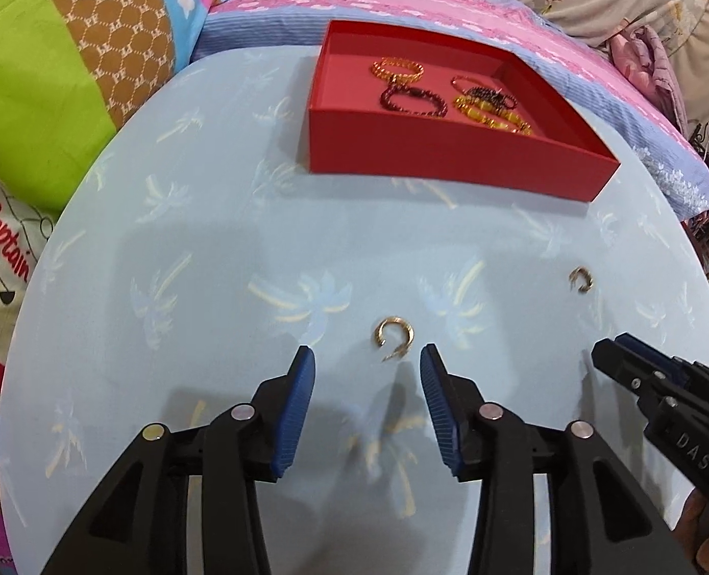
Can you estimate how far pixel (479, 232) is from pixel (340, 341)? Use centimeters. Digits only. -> 11.0
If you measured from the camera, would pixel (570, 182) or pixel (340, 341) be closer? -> pixel (340, 341)
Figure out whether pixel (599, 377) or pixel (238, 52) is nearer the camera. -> pixel (599, 377)
